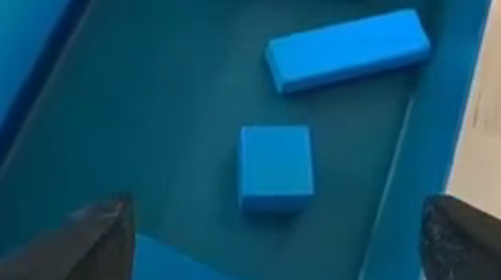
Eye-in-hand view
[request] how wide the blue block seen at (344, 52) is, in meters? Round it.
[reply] roughly 0.03 m
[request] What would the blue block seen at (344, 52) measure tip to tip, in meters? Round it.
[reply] 0.08 m.
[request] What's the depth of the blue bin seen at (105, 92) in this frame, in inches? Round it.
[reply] It's 12 in away.
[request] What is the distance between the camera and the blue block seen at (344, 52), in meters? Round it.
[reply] Around 0.31 m.
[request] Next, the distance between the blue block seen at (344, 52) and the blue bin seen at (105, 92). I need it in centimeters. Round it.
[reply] About 11 cm apart.
